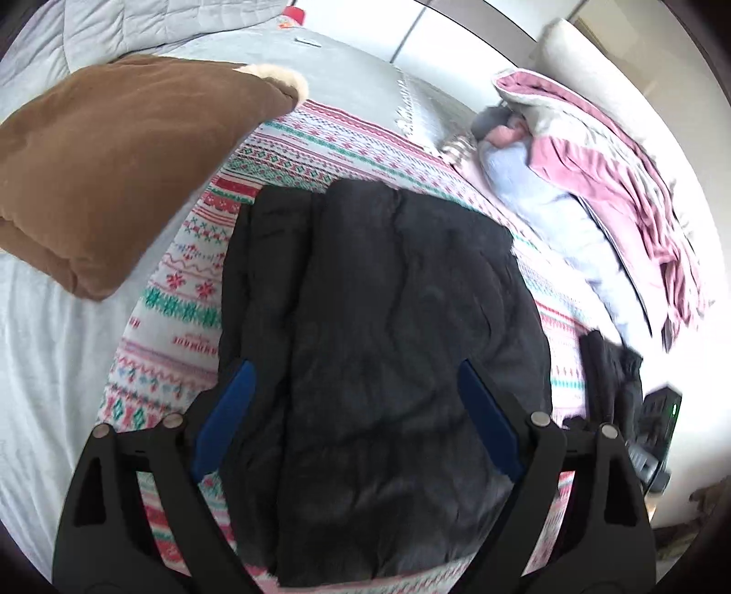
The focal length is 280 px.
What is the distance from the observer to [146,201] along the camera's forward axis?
0.549 feet

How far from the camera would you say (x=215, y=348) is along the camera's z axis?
203 millimetres

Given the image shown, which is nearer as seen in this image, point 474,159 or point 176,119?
point 176,119

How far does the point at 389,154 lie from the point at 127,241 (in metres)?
0.441

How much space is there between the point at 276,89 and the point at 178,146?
0.208 metres

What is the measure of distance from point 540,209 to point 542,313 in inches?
9.29

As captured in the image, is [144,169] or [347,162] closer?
[144,169]

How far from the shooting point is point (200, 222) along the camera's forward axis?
0.250m

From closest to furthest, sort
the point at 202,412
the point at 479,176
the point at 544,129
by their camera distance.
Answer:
1. the point at 202,412
2. the point at 544,129
3. the point at 479,176

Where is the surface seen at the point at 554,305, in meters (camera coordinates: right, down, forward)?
(0.406, 0.029, 0.475)

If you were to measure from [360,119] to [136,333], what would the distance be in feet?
1.744

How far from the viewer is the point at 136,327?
0.176 metres

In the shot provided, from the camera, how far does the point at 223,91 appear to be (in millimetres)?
233

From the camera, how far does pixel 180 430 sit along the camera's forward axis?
0.204ft

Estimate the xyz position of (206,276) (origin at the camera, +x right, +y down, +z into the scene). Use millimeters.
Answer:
(-135, -14, 228)

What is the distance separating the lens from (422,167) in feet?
1.625

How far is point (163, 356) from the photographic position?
178 millimetres
